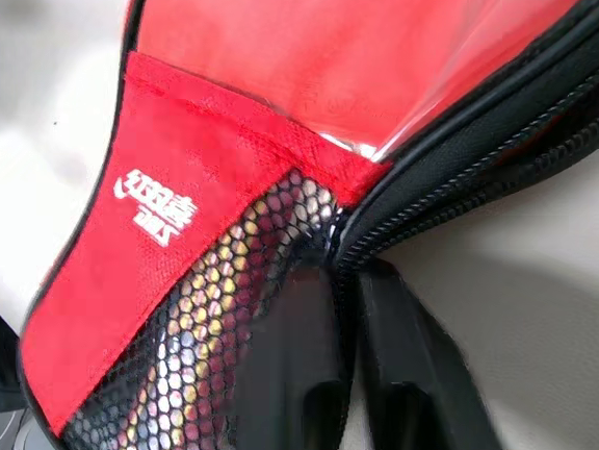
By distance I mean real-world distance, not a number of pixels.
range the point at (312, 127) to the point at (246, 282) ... 4.0 centimeters
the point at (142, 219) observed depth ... 11.7 centimeters
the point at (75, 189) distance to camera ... 17.2 centimeters
